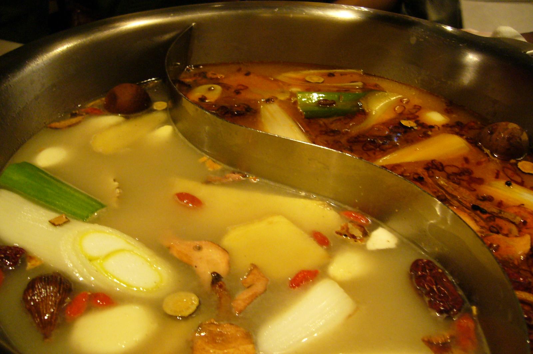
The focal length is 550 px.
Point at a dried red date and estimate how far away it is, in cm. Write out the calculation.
Pixel: (436, 287)
Edges: (414, 260), (457, 313)
Apparent size = √((457 - 414)² + (313 - 260)²) = 68 px
Actual size ≈ 2.9 cm
Depth = focal length × actual size / apparent size = 550 × 2.9 / 68 = 23.5 cm
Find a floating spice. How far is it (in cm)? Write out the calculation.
Pixel: (46, 300)
Edges: (44, 337), (52, 273)
Apparent size = √((52 - 44)² + (337 - 273)²) = 64 px
Actual size ≈ 2.6 cm
Depth = focal length × actual size / apparent size = 550 × 2.6 / 64 = 22.3 cm
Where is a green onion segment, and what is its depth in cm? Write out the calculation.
Pixel: (329, 103)
Edges: (298, 105), (360, 102)
Apparent size = √((360 - 298)² + (105 - 102)²) = 62 px
Actual size ≈ 3.8 cm
Depth = focal length × actual size / apparent size = 550 × 3.8 / 62 = 33.7 cm
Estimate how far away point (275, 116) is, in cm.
33.2
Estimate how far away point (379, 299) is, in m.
0.24
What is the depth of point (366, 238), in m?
0.27
